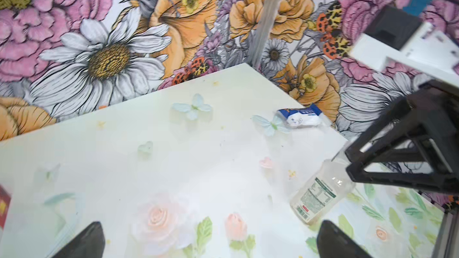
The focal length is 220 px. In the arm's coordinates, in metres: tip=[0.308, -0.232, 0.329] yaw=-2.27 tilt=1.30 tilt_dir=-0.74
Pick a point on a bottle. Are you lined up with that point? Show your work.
Bottle: pixel (329, 185)
Going straight down, the gripper lands: below the image
Offset right in the image ≈ 0.236 m
Offset up in the image ≈ 0.161 m
Image right, in the arm's axes = (cos(yaw), sin(yaw)) = (cos(-2.27), sin(-2.27)) = (-0.644, -0.765)
Image up, in the arm's axes = (-sin(yaw), cos(yaw)) = (0.765, -0.644)
Move = offset right × image right + offset up × image up = 0.236 × (-0.644, -0.765) + 0.161 × (0.765, -0.644) = (-0.029, -0.284) m
Target = tip + move = (0.308, -0.232) + (-0.029, -0.284) = (0.279, -0.516) m
Length of the move = √((-0.029)² + (-0.284)²) = 0.285 m
Lined up (within 0.02 m)? 0.285 ≥ 0.02, so no
